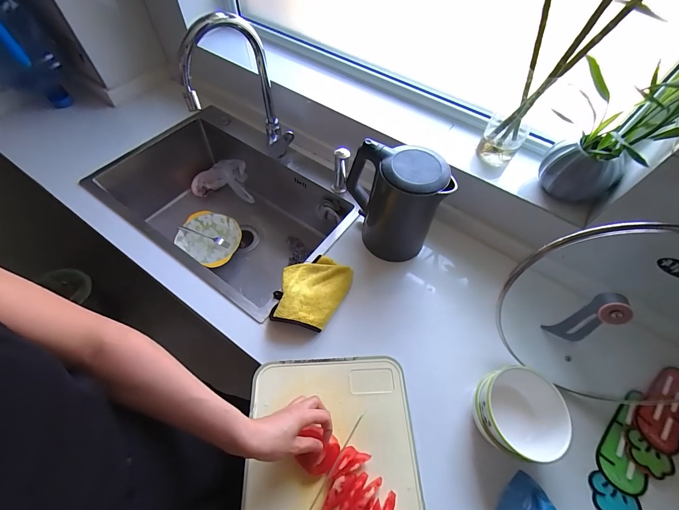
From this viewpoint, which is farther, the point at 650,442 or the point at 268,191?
the point at 268,191

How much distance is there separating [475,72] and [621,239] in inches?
34.25

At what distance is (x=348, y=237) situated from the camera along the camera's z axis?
746mm

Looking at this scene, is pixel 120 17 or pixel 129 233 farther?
pixel 120 17

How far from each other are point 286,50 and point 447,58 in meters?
0.574

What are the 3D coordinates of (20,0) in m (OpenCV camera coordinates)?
(-0.834, -0.665, 0.787)

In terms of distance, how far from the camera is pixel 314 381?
0.558 metres

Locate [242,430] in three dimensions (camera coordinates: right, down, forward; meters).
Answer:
(-0.125, 0.227, 0.390)

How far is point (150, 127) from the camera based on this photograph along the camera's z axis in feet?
3.233

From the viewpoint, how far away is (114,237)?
2.325 feet

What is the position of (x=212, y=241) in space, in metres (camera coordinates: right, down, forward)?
(-0.393, -0.043, 0.929)

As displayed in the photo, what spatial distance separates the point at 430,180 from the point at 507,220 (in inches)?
9.66

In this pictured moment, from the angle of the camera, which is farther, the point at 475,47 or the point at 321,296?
the point at 475,47

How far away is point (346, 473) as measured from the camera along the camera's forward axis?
469 millimetres

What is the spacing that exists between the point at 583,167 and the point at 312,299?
562 mm

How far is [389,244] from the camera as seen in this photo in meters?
0.693

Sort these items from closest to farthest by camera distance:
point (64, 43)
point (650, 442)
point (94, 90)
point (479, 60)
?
point (650, 442) → point (64, 43) → point (94, 90) → point (479, 60)

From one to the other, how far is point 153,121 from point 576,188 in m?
1.177

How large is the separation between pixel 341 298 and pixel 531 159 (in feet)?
1.670

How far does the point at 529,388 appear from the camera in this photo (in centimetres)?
51.2

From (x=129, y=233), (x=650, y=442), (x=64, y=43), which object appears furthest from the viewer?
(x=64, y=43)

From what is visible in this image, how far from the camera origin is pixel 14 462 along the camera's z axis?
0.188 metres

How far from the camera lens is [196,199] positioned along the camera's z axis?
1.042 metres
